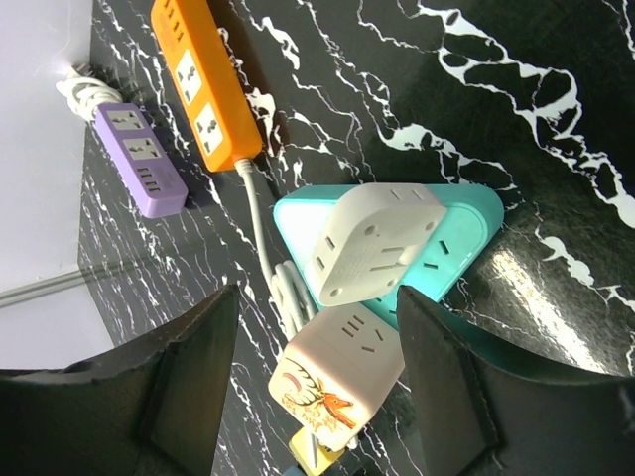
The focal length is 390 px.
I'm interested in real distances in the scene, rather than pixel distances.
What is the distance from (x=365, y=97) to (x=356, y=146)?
0.103 feet

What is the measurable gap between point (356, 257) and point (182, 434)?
4.01 inches

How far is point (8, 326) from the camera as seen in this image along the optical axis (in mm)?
896

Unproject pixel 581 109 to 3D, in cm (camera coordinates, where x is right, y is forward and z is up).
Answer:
(11.3, 16.6, 5.7)

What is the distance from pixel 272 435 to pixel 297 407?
27.5 centimetres

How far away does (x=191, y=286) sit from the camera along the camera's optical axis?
510 mm

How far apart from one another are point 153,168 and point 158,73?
10.4 centimetres

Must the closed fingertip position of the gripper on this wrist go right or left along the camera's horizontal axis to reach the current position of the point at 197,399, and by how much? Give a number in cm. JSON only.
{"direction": "left", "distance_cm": 3.0}

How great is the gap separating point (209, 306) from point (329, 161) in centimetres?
18.5

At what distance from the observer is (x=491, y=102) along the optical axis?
0.630 ft

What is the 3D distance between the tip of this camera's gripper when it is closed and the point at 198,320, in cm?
5.5

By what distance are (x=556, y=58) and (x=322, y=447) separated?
0.331m

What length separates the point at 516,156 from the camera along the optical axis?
0.624ft

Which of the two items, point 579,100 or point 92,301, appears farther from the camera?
point 92,301

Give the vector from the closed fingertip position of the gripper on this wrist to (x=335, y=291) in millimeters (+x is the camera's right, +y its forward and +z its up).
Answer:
(9, 35, -4)

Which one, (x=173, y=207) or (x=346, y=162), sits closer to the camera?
(x=346, y=162)

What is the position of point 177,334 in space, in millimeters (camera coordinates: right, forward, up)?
(-35, 94, -22)

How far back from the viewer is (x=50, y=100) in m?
0.596

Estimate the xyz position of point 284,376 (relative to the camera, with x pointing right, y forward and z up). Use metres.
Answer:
(-0.021, 0.214, -0.074)

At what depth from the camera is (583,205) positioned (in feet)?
0.575

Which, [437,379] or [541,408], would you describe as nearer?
[541,408]

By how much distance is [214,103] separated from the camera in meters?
0.311

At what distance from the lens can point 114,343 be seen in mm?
932

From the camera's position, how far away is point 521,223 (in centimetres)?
19.7

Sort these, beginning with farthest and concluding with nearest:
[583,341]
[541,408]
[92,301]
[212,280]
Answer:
1. [92,301]
2. [212,280]
3. [583,341]
4. [541,408]

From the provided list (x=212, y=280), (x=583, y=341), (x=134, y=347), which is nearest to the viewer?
(x=134, y=347)

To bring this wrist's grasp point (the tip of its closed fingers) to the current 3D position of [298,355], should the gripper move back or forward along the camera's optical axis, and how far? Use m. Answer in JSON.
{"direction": "forward", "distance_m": 0.053}
